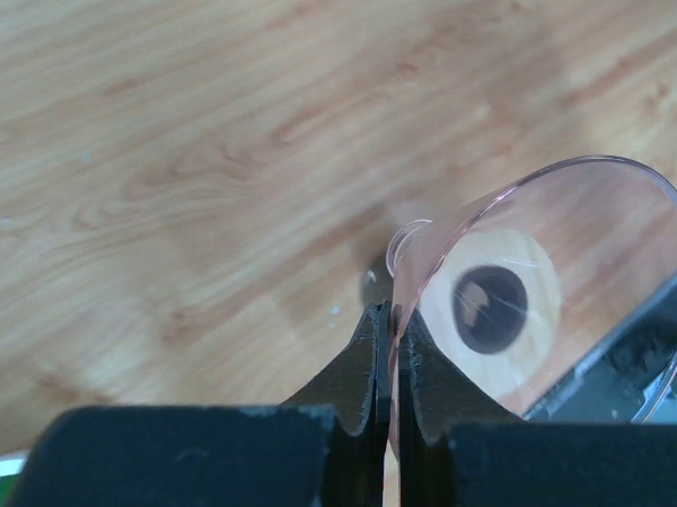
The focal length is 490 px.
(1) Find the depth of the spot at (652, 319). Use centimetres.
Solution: 16.2
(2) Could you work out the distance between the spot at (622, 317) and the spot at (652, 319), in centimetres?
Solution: 1.0
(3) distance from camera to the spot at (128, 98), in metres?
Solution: 0.372
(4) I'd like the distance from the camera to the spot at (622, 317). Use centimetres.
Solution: 16.8
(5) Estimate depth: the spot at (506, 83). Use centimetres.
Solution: 47.4
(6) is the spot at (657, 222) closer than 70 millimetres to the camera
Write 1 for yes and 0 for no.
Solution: 0
